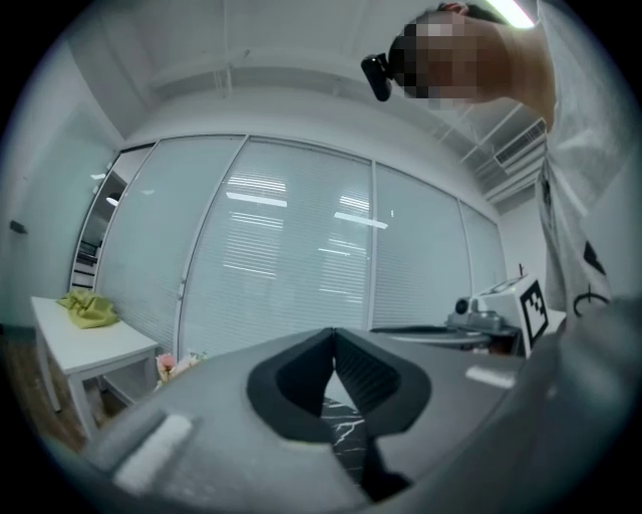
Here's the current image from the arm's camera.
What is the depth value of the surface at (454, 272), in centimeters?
109.3 centimeters
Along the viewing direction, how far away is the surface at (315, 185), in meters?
1.052 meters
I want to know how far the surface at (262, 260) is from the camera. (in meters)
0.860 meters
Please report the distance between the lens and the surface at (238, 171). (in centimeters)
97.4 centimeters
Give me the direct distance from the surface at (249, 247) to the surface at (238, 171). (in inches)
25.3 inches
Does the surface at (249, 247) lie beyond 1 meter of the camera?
No
